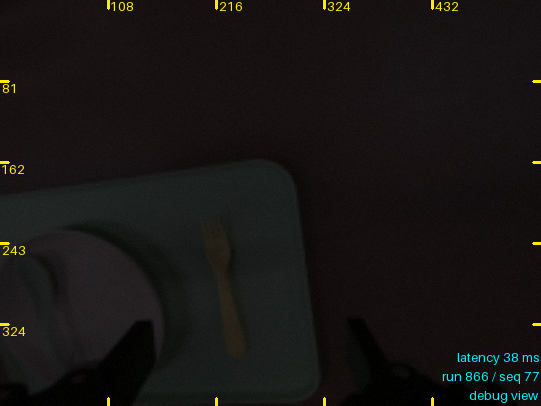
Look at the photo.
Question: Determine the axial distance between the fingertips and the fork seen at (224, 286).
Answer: ~6.8 inches.

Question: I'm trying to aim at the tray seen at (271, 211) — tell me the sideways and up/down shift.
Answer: Right by 0.5 inches / up by 1.4 inches.

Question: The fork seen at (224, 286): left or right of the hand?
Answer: Left.

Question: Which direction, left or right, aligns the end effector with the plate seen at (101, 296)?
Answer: Left.

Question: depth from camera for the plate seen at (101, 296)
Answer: ~14.4 inches.

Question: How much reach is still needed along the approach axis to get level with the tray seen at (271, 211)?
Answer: ~6.4 inches.

